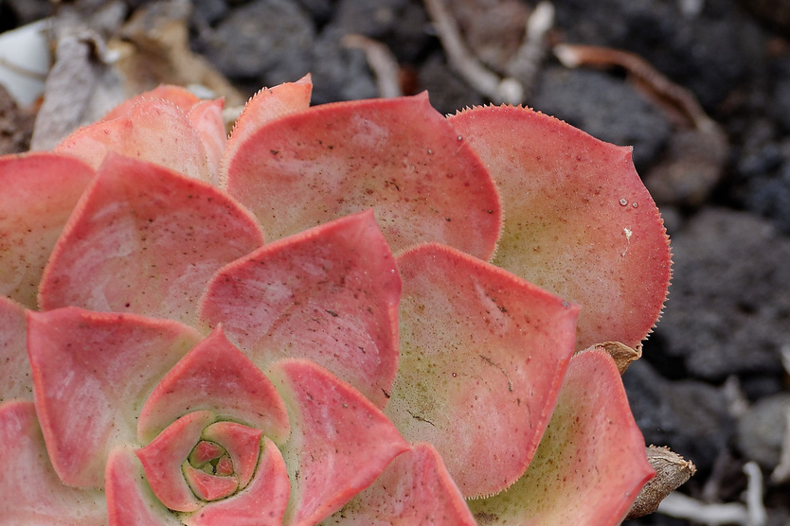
[request] What distance separates the dark volcanic rock at 737,296 from the camera? (Unit: inches) Use a full sentence.
[reply] The dark volcanic rock at 737,296 lies at roughly 11.3 inches from the camera.
[request] Looking at this photo, what's the depth of pixel 774,364? (Unit: inches) Use a full sentence.
[reply] The camera sees pixel 774,364 at a depth of 11.2 inches.
[request] Looking at this photo, what's the depth of pixel 780,471? (Unit: inches) Use a full sentence.
[reply] The scene depth at pixel 780,471 is 10.8 inches.
